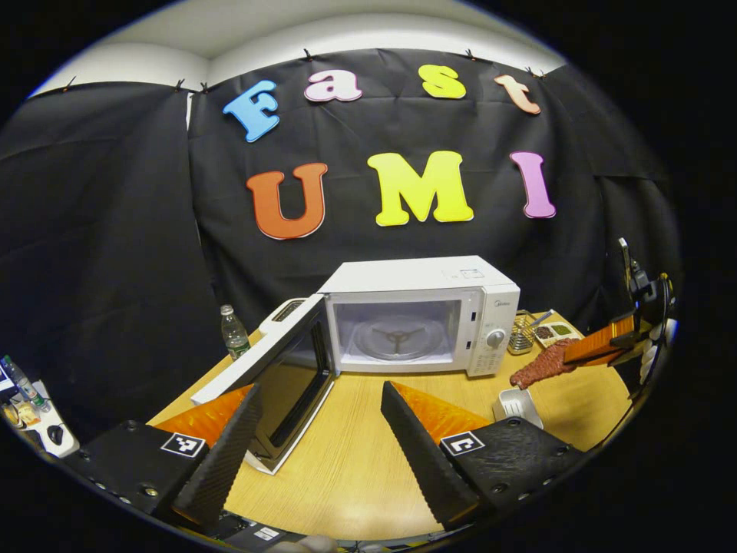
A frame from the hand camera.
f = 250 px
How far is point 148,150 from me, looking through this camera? 51.5 cm
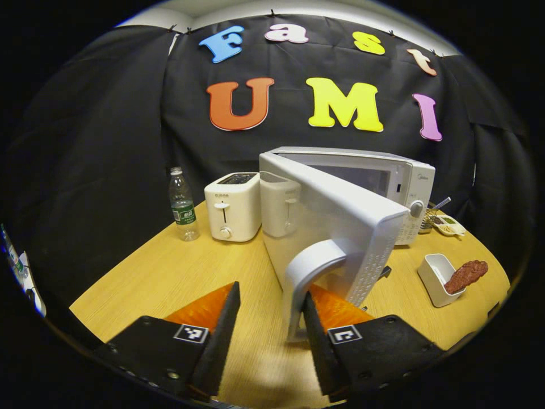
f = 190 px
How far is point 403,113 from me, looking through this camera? 58.1 cm
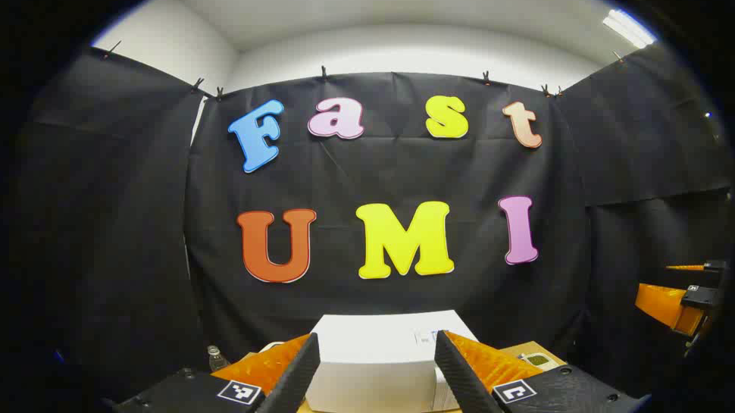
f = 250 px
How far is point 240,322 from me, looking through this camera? 73.6 cm
